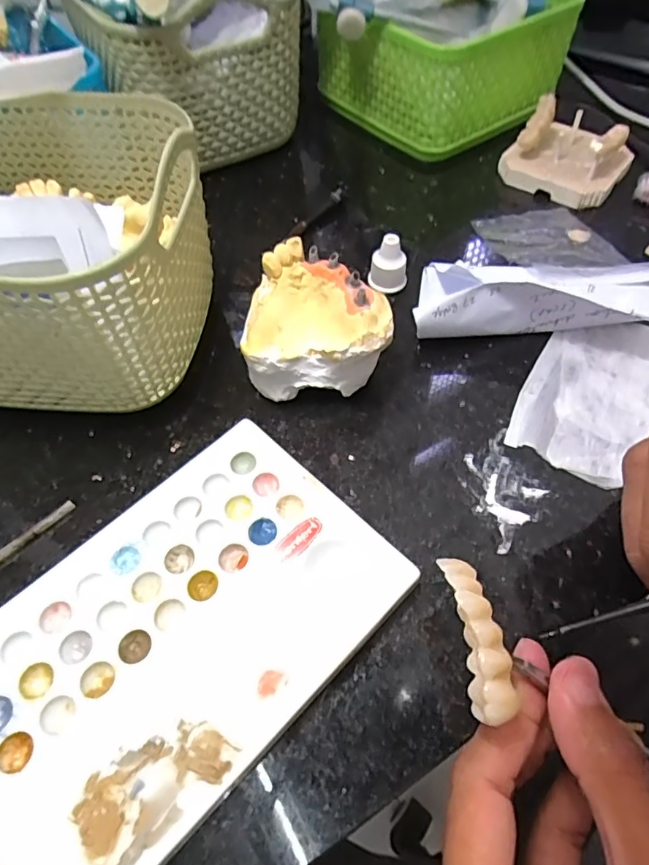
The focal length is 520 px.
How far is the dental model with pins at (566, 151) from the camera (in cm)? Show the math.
Edges: (520, 130), (624, 176)
Actual span ≈ 6.8 cm
Span in the image = √((624 − 520)² + (176 − 130)²) = 114 px
Distance from the camera = focal length × actual span / span in the image = 520 × 6.8 / 114 = 31.0 cm
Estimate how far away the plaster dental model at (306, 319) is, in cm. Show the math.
Edges: (292, 237), (291, 399)
Actual span ≈ 7.2 cm
Span in the image = √((292 − 291)² + (399 − 237)²) = 162 px
Distance from the camera = focal length × actual span / span in the image = 520 × 7.2 / 162 = 23.1 cm
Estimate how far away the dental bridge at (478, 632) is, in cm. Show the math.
Edges: (461, 560), (500, 725)
Actual span ≈ 4.8 cm
Span in the image = √((500 − 461)² + (725 − 560)²) = 170 px
Distance from the camera = focal length × actual span / span in the image = 520 × 4.8 / 170 = 14.7 cm
